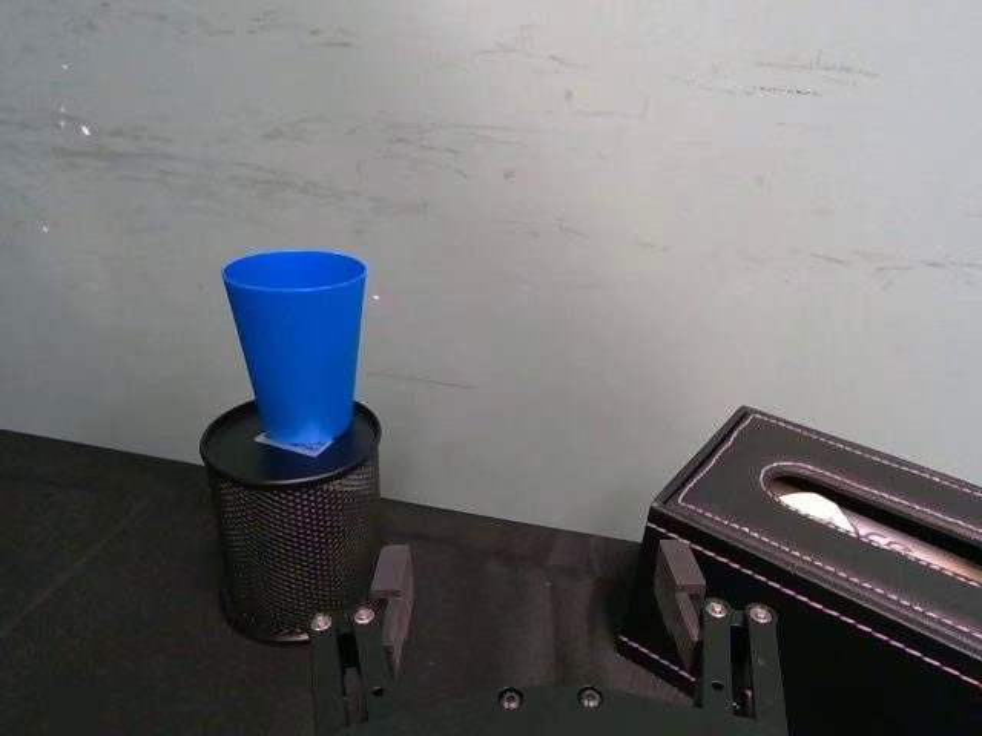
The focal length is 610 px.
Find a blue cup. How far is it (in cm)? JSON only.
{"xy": [295, 299], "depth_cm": 24.7}
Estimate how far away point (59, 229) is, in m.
0.683
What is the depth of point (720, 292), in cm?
54.9
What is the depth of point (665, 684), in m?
0.293
